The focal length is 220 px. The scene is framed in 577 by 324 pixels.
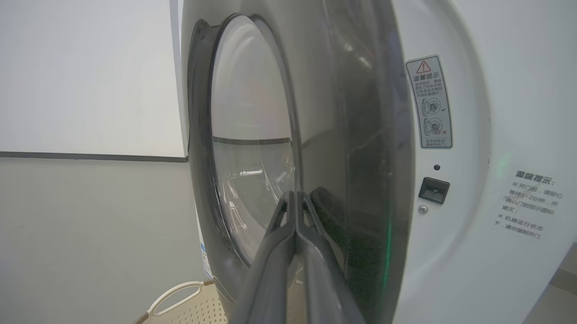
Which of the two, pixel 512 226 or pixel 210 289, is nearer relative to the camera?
pixel 512 226

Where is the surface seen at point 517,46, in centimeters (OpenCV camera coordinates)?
(14.1, -7.0, 12.6)

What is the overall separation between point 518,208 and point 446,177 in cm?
4.9

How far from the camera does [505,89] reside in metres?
0.14

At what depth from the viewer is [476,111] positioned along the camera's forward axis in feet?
0.51

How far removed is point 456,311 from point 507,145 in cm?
14.2

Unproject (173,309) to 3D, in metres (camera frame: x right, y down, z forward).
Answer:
(-0.222, 0.289, 0.418)

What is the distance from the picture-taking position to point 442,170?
181 mm

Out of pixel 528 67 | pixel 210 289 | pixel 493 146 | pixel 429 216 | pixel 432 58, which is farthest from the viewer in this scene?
pixel 210 289

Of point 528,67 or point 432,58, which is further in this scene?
point 432,58

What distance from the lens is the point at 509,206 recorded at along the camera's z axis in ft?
0.47

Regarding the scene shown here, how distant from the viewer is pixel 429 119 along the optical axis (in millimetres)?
180

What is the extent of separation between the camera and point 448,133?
6.78 inches

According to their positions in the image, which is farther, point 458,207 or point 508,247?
point 458,207

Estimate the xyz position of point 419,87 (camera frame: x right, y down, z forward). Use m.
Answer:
(0.109, -0.061, 0.180)

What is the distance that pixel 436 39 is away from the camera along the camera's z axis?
0.16m

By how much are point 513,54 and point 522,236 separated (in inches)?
4.69

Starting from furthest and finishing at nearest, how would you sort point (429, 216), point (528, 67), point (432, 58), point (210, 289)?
point (210, 289) → point (429, 216) → point (432, 58) → point (528, 67)

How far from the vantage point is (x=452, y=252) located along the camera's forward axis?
0.590ft

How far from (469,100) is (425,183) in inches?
2.91

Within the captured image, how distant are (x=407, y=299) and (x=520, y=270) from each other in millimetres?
99

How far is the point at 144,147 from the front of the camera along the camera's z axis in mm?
1380

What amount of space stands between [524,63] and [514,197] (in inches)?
3.39
